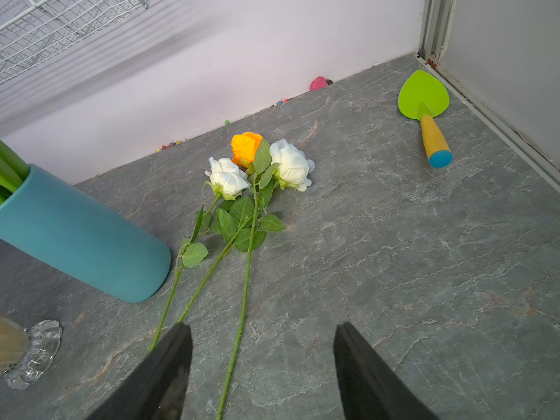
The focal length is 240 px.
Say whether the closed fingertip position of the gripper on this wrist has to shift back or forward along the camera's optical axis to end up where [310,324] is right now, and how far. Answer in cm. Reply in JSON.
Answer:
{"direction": "forward", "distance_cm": 18.8}

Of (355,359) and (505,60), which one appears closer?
(355,359)

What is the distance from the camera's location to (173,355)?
76 mm

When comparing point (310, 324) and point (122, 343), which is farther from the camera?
point (122, 343)

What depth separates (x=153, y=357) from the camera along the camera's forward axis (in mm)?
71

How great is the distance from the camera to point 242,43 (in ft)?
1.466

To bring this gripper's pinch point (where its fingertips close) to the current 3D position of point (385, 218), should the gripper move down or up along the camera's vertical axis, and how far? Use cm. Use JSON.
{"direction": "up", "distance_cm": 3.8}

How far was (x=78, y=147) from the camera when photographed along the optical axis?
55.7 centimetres

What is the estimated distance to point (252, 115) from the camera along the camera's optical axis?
0.535 m

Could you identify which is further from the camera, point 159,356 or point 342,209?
point 342,209

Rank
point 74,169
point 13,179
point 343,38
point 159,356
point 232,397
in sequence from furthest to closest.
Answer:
1. point 74,169
2. point 343,38
3. point 232,397
4. point 13,179
5. point 159,356

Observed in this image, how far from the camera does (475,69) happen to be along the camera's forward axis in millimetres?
425

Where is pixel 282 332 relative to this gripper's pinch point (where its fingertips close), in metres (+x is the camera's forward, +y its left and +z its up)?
(0.190, -0.010, -0.088)

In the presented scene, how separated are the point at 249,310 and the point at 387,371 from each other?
10.17 inches

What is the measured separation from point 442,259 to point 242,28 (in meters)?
0.471

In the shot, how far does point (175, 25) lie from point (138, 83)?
14.3 cm

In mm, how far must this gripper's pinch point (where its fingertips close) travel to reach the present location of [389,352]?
216

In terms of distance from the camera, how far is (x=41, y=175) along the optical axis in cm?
21.9

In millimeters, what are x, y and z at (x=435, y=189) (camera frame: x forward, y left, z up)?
(335, -206, 26)

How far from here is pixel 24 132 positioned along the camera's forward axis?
1.685 ft

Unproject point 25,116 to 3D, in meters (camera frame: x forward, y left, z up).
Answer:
(0.488, 0.591, 0.202)

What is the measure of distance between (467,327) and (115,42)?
0.664m

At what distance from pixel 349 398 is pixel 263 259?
0.855ft

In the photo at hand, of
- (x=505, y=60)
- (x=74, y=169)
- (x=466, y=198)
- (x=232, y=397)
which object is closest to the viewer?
(x=232, y=397)

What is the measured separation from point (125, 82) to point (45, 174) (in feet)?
1.108

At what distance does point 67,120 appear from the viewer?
1.664ft

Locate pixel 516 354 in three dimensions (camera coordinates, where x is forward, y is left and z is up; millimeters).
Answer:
(233, -210, -121)
